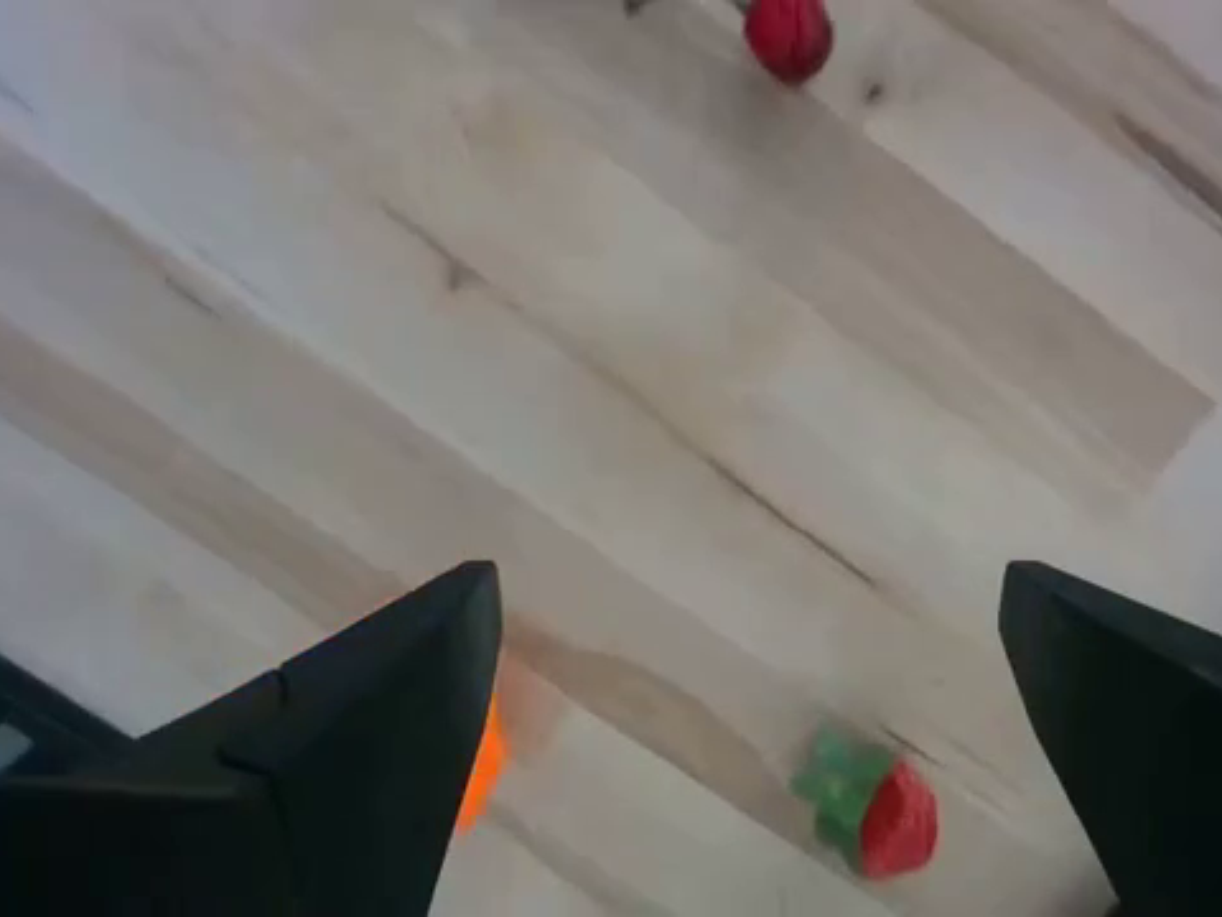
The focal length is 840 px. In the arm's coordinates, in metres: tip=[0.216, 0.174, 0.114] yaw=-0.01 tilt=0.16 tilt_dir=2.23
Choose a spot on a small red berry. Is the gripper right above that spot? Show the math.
Small red berry: pixel (790, 39)
Where the gripper would land: (779, 416)
Error right in the picture: about 0.000 m
Error up in the picture: about 0.093 m
Picture right, in the arm's axes = (cos(yaw), sin(yaw)) = (cos(-0.01), sin(-0.01)) = (1.000, -0.010)
Picture up, in the arm's axes = (-sin(yaw), cos(yaw)) = (0.010, 1.000)
Move = error right * picture right + error up * picture up = 0.000 * (1.000, -0.010) + 0.093 * (0.010, 1.000) = (0.001, 0.093) m
New position = tip + move = (0.216, 0.174) + (0.001, 0.093) = (0.217, 0.267) m
Distance to move = sqrt(0.001^2 + 0.093^2) = 0.093 m
Lined up (within 0.02 m)? 0.093 >= 0.02, so no
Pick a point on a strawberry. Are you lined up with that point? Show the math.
Strawberry: pixel (877, 813)
Where the gripper would land: (779, 416)
Error right in the picture: about 0.029 m
Error up in the picture: about -0.104 m
Picture right, in the arm's axes = (cos(yaw), sin(yaw)) = (cos(-0.01), sin(-0.01)) = (1.000, -0.010)
Picture up, in the arm's axes = (-sin(yaw), cos(yaw)) = (0.010, 1.000)
Move = error right * picture right + error up * picture up = 0.029 * (1.000, -0.010) + (-0.104) * (0.010, 1.000) = (0.028, -0.104) m
New position = tip + move = (0.216, 0.174) + (0.028, -0.104) = (0.244, 0.070) m
Distance to move = sqrt(0.028^2 + (-0.104)^2) = 0.108 m
Lined up (within 0.02 m)? 0.108 >= 0.02, so no
